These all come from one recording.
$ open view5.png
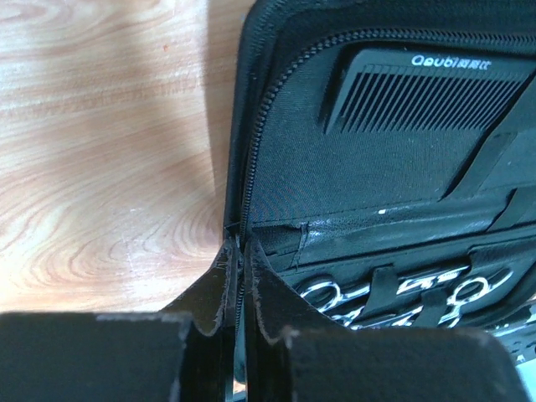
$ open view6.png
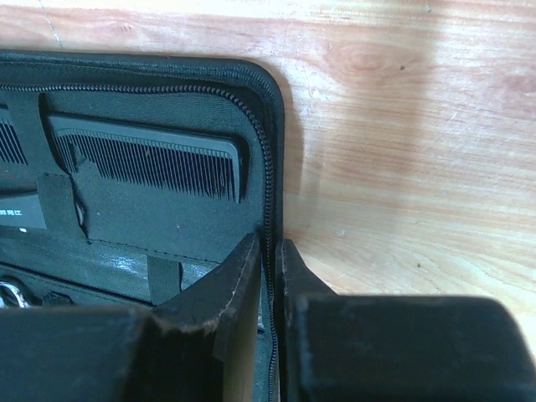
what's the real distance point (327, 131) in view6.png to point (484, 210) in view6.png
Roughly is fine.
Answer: 2 inches.
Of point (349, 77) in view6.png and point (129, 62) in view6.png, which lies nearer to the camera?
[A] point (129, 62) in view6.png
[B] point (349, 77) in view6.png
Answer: [B] point (349, 77) in view6.png
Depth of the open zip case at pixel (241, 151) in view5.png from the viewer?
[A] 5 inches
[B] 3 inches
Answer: [A] 5 inches
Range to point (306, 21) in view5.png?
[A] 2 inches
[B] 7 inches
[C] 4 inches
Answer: [C] 4 inches
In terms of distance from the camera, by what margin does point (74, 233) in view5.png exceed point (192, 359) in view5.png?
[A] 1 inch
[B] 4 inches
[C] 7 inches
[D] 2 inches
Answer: [B] 4 inches
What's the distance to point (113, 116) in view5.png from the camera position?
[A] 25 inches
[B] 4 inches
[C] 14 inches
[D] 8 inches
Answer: [B] 4 inches
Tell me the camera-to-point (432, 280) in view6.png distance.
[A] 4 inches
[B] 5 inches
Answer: [B] 5 inches
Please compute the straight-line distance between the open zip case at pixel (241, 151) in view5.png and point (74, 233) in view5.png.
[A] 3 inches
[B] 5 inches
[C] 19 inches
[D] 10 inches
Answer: [A] 3 inches
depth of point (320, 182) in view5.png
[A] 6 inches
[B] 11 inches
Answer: [A] 6 inches
